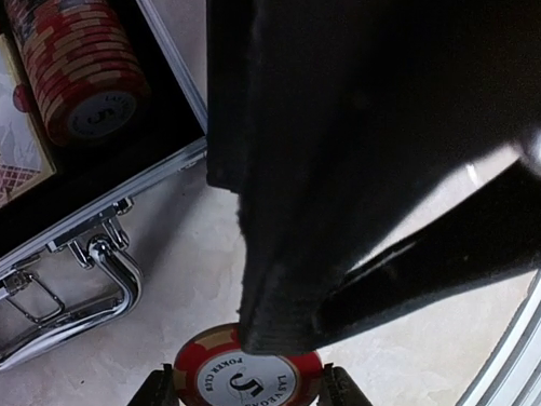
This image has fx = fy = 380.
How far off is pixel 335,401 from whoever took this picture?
Around 0.076 metres
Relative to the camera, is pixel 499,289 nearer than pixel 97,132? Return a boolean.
False
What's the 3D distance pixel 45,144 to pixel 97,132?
Around 0.020 metres
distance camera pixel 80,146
Around 0.128 metres
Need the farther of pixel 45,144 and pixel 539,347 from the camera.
Pixel 539,347
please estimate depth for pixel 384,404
Around 0.165 metres
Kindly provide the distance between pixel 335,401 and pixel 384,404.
Around 0.114 metres
